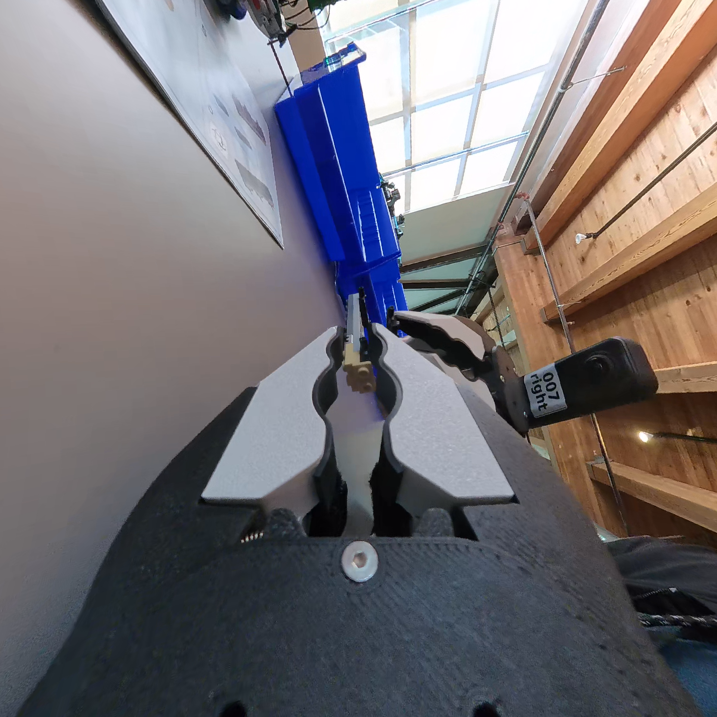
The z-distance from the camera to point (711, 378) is 8 feet.
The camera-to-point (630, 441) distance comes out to 13 feet.
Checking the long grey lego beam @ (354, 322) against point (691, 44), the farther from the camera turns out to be point (691, 44).
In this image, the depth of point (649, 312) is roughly 10 feet.
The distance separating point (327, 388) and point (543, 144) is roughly 16 feet.
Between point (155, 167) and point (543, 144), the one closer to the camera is point (155, 167).
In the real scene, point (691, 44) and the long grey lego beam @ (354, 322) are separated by 12 feet, point to point.
